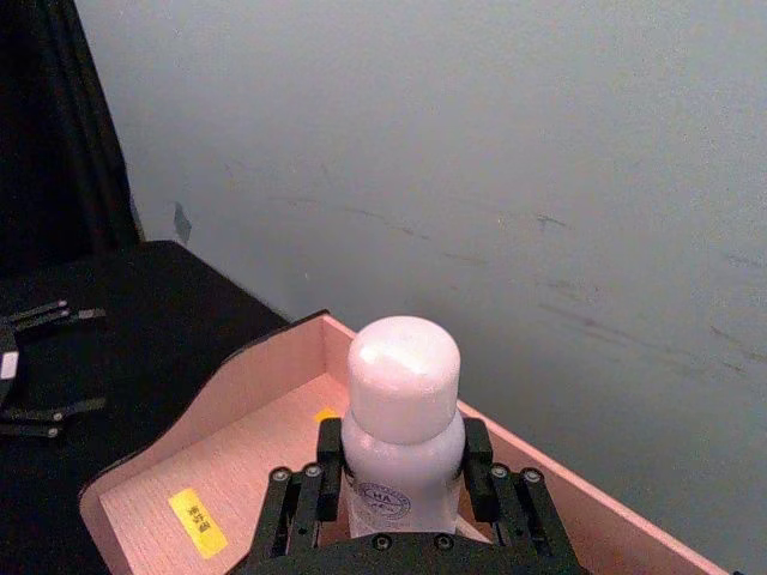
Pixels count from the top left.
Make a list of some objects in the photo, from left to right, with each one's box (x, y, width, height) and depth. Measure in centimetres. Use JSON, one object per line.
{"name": "black curtain", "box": [0, 0, 139, 277], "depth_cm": 82.6}
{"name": "pink wooden tray", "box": [80, 315, 646, 260], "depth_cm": 34.1}

